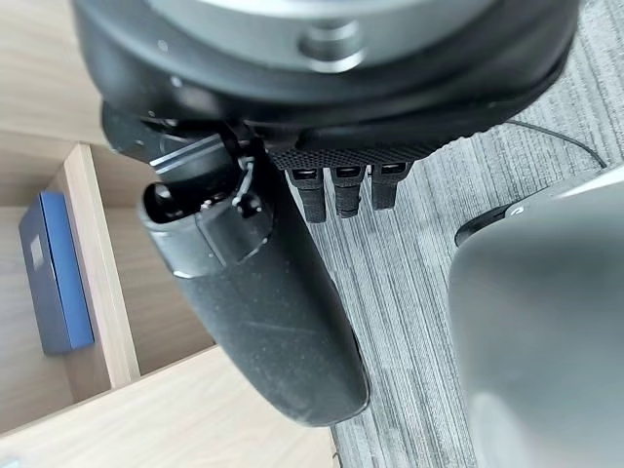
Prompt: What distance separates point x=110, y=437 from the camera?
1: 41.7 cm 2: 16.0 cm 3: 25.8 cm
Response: 1

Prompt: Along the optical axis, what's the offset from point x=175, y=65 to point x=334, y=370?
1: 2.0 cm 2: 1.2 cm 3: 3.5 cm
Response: 3

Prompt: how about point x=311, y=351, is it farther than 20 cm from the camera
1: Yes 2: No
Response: 2

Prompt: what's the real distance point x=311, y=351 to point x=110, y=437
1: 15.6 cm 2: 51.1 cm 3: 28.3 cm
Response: 2

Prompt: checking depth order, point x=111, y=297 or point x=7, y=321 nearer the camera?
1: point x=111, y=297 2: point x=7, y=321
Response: 1

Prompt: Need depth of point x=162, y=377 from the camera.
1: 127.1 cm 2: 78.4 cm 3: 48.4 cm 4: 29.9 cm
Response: 3

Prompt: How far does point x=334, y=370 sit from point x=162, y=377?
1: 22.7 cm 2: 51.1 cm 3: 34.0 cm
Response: 2

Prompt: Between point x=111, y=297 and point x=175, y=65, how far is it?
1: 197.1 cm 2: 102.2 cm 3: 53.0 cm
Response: 3

